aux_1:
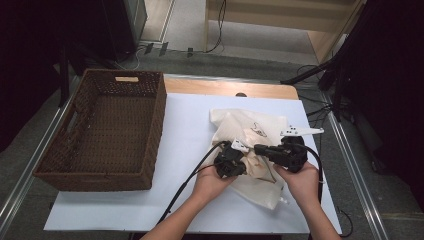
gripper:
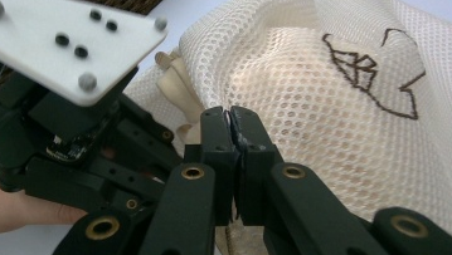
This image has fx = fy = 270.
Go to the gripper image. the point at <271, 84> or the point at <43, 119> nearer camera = The point at <43, 119>
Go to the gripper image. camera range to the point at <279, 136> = 13cm
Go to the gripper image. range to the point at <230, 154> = 8cm
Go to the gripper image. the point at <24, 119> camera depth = 12cm
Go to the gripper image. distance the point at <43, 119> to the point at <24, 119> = 2cm
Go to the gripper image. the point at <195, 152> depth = 9cm
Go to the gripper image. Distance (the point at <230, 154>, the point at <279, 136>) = 5cm
